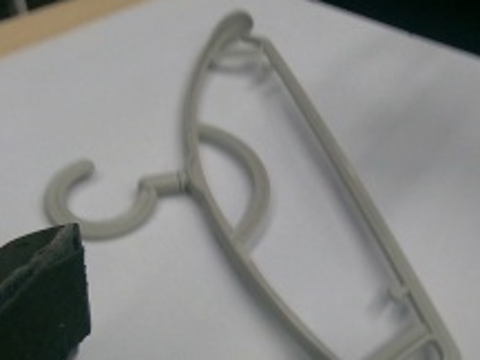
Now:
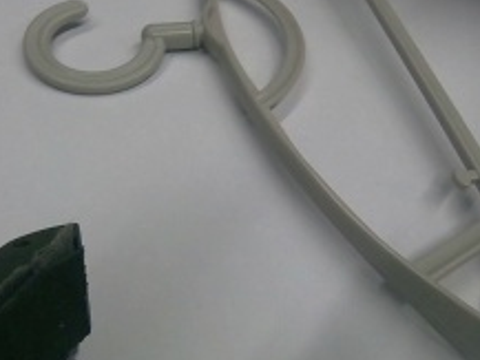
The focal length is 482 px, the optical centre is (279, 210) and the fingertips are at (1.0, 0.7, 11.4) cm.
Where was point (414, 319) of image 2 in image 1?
out of view
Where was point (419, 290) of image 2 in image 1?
out of view
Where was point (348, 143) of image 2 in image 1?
[305, 268]
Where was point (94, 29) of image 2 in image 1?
[99, 183]
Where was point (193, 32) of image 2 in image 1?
[179, 179]
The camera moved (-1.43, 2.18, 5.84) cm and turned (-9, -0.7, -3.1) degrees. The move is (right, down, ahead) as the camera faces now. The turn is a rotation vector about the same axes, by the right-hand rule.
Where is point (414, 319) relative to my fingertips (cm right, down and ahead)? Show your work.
In image 1: out of view, so can't triangulate
Depth: about 17.9 cm
Right of the camera = (x - centre x) * depth / focal length = (414 - 279) * 17.9 / 482 = 5.0 cm
Down from the camera = (y - centre y) * depth / focal length = (319 - 210) * 17.9 / 482 = 4.0 cm
Offset = (right, down, depth) - fingertips = (5.0, 4.0, 17.9) - (1.0, 0.7, 11.4) = (4.0, 3.3, 6.5) cm
Is that point where the fingertips would close? no
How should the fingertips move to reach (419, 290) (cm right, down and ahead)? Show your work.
In image 1: out of view, so can't triangulate
Depth: about 17.8 cm
Right of the camera = (x - centre x) * depth / focal length = (419 - 279) * 17.8 / 482 = 5.2 cm
Down from the camera = (y - centre y) * depth / focal length = (290 - 210) * 17.8 / 482 = 3.0 cm
Offset = (right, down, depth) - fingertips = (5.2, 3.0, 17.8) - (1.0, 0.7, 11.4) = (4.2, 2.3, 6.4) cm
Is that point where the fingertips would close? no
